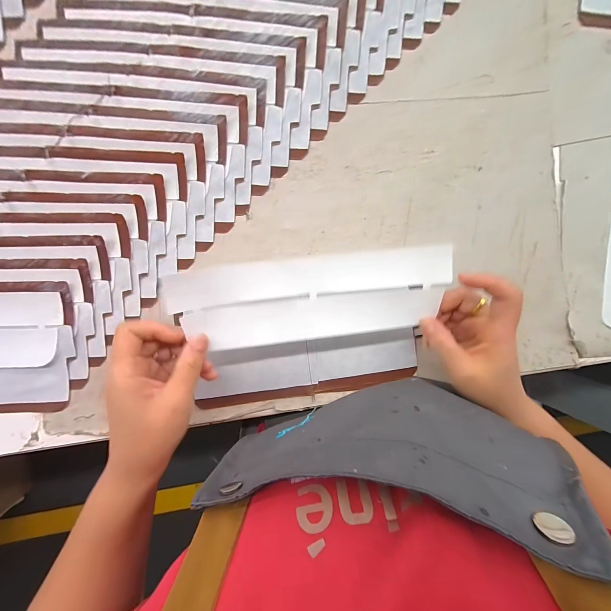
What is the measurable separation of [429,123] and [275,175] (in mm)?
165

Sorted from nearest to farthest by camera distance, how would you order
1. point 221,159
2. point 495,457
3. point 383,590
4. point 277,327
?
point 383,590 → point 495,457 → point 277,327 → point 221,159

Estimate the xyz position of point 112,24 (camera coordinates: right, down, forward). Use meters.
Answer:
(-0.175, -0.254, 0.254)

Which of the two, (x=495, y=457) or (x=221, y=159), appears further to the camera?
(x=221, y=159)

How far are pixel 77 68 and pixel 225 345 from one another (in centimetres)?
28.3

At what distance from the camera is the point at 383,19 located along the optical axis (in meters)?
0.272

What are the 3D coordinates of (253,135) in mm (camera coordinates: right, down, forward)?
(-50, -163, 270)

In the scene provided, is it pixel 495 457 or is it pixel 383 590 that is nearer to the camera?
pixel 383 590

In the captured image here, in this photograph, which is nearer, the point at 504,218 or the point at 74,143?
the point at 74,143

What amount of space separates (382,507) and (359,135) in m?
0.310

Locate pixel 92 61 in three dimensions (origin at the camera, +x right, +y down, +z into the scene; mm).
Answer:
(-191, -219, 253)

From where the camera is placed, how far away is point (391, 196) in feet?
0.942

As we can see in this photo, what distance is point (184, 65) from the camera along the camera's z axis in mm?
257

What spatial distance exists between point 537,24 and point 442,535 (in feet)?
1.494

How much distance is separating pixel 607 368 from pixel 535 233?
0.867m

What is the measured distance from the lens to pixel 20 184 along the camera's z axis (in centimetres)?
25.3

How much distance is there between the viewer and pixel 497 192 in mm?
295

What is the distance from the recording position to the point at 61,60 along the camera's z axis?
25.4 cm

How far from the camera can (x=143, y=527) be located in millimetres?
222

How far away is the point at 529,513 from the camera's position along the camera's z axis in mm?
136

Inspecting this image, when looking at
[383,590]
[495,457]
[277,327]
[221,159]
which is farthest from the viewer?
[221,159]

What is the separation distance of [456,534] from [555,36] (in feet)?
1.480

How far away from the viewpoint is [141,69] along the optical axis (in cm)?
25.5
